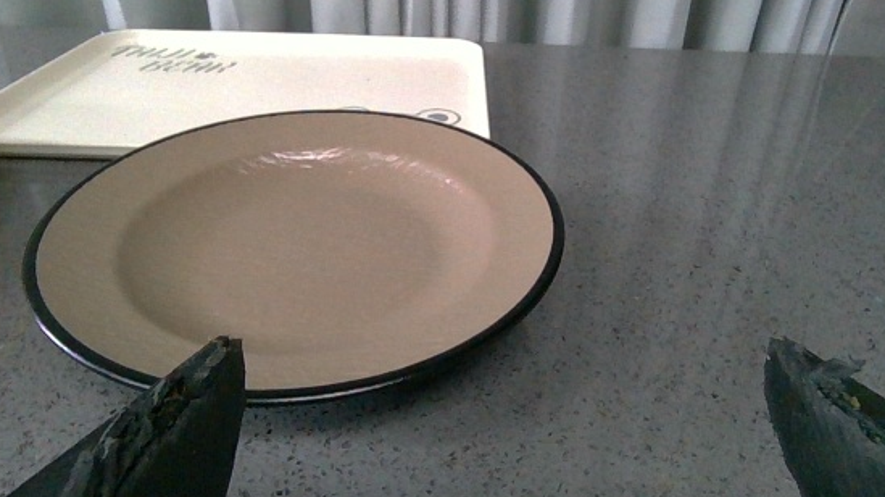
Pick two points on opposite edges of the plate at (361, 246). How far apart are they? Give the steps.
Real span ≈ 21.1 cm
Opposite edges: (25, 283), (564, 229)
Apparent span = sqrt((564 - 25)^2 + (283 - 229)^2) = 542 px
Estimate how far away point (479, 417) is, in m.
0.252
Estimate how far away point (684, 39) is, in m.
0.725
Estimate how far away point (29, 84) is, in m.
0.527
